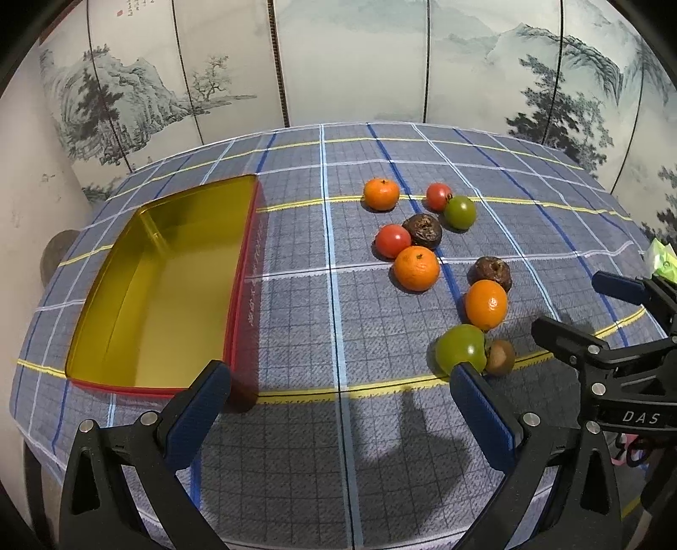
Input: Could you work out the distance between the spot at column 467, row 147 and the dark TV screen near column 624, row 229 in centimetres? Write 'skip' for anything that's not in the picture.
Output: skip
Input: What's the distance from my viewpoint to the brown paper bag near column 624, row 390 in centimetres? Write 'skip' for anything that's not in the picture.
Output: skip
